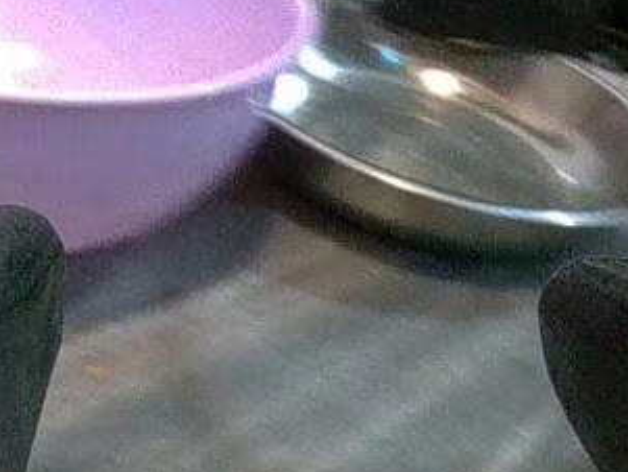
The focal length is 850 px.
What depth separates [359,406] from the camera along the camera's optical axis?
186 mm

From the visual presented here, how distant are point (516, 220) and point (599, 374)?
0.142 metres

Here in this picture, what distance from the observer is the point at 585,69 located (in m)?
0.316

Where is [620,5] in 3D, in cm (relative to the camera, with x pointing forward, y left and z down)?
(24.7, -8.8, -6.6)

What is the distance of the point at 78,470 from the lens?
0.495 ft

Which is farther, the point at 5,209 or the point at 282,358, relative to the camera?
the point at 282,358

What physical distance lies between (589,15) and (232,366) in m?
0.147

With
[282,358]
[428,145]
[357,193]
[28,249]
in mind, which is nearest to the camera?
[28,249]

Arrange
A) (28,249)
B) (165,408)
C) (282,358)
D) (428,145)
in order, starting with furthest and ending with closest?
(428,145) > (282,358) > (165,408) > (28,249)

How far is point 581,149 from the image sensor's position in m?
0.308

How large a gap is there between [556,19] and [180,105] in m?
0.139

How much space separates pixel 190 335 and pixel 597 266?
0.111m

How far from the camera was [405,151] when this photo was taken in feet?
0.901

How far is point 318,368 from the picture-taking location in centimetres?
19.2

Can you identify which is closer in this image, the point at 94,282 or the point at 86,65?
the point at 94,282

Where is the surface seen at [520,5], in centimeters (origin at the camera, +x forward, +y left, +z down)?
(25.2, -6.1, -6.8)

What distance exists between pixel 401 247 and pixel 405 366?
50 millimetres

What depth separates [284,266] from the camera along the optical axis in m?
0.220

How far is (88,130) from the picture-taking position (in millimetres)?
152

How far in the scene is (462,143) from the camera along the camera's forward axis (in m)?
0.296

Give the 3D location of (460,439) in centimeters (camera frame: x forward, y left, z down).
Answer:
(18.6, -3.1, 4.4)

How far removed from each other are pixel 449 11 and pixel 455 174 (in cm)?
5.1
